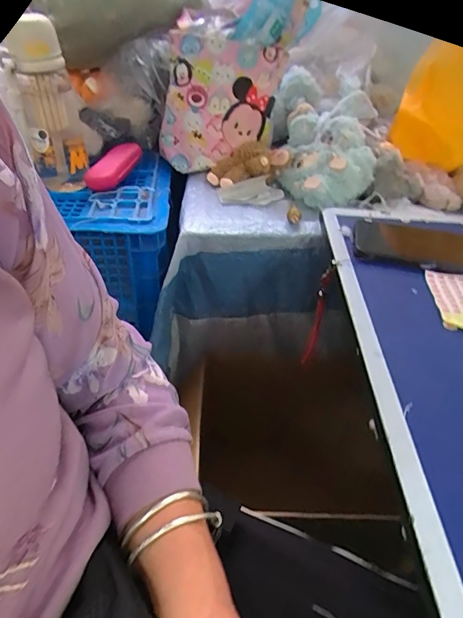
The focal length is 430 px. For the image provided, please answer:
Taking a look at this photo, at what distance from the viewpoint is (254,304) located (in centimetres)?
68.2

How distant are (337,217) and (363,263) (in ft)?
0.31

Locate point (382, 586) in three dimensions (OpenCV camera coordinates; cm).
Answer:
(12.3, 22.5, 34.7)

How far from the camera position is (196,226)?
60.7cm

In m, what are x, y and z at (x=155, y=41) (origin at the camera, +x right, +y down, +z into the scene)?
(-0.129, -0.450, 0.720)

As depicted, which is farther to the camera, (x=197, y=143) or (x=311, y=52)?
(x=311, y=52)

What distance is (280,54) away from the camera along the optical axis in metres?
0.66

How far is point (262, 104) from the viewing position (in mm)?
676

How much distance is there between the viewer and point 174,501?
29.6 centimetres

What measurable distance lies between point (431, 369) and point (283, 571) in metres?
0.29

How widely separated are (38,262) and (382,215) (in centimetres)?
48.9

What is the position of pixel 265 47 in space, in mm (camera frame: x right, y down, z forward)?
(50, -383, 628)

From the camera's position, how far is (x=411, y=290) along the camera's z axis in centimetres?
47.4

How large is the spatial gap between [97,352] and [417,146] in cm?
68.1

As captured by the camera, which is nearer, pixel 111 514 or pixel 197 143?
pixel 111 514

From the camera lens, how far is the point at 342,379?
78.0 cm

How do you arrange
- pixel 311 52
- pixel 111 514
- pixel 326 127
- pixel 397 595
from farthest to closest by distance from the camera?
pixel 311 52 > pixel 326 127 > pixel 397 595 > pixel 111 514

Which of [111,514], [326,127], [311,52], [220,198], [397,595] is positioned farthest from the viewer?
[311,52]

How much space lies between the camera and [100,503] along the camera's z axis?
1.012 feet

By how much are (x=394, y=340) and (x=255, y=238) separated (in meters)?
0.23

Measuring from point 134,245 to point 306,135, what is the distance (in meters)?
0.37

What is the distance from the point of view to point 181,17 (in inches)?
27.29

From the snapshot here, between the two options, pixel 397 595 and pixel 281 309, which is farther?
pixel 281 309
